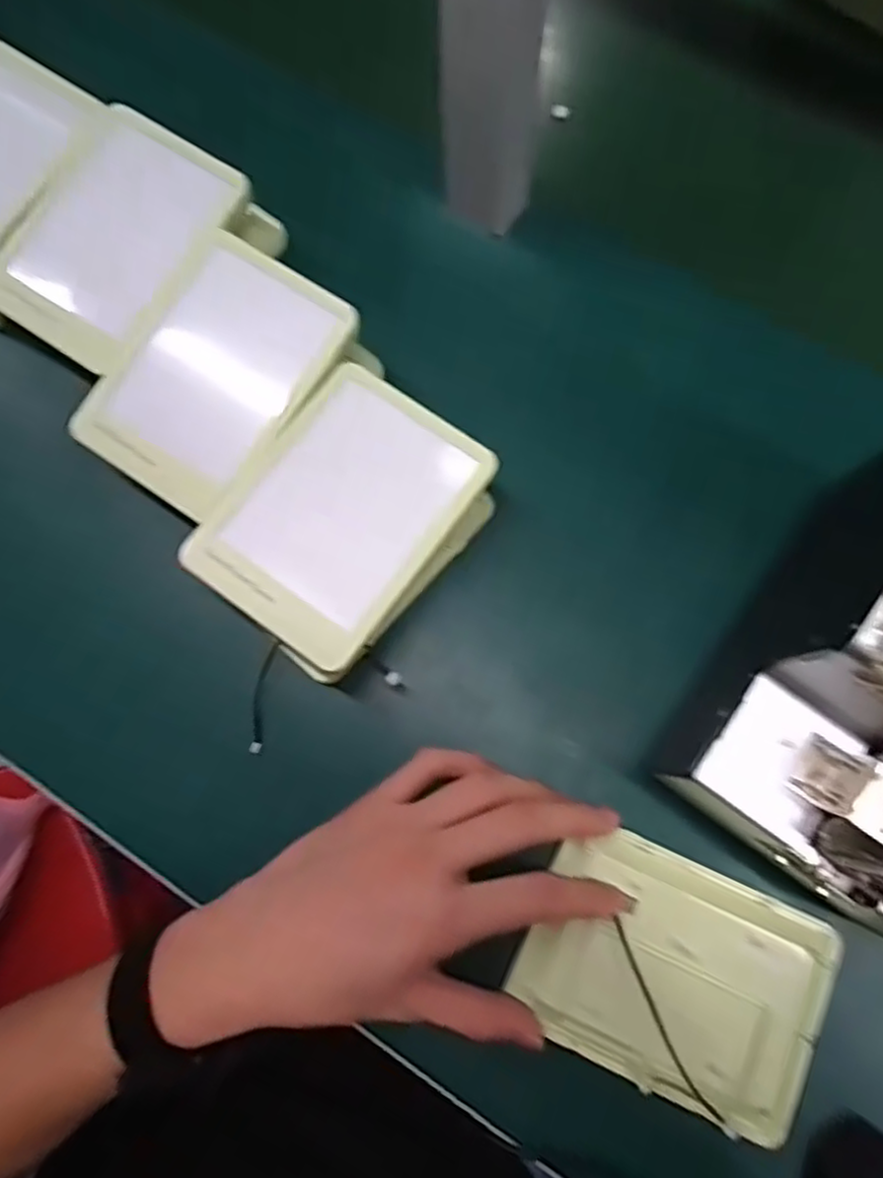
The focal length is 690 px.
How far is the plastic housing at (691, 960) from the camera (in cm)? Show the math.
Opposite edges: (530, 930), (812, 1061)
Physical span: about 14.1 cm
Span in pixels = sqrt((812 - 530)^2 + (1061 - 930)^2) = 311 px
Depth = focal length * physical span / span in pixels = 690 * 14.1 / 311 = 31.3 cm
